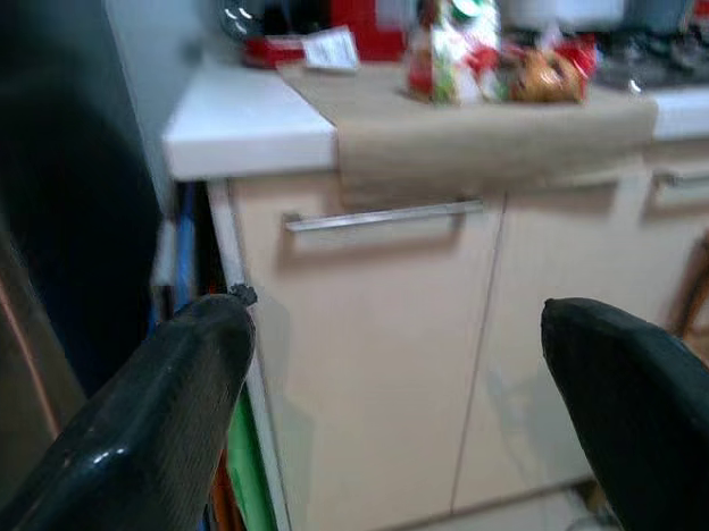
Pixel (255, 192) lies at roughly 422 millimetres from the camera.
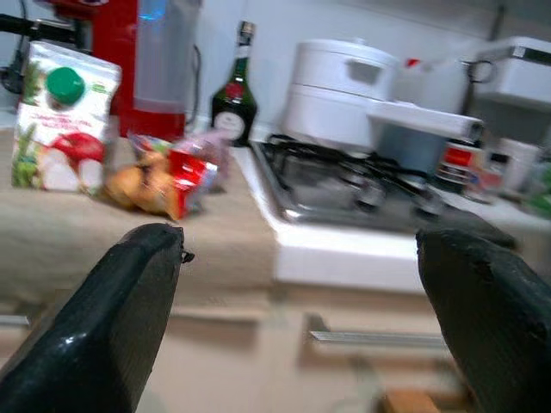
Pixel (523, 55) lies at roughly 730 millimetres from the camera.
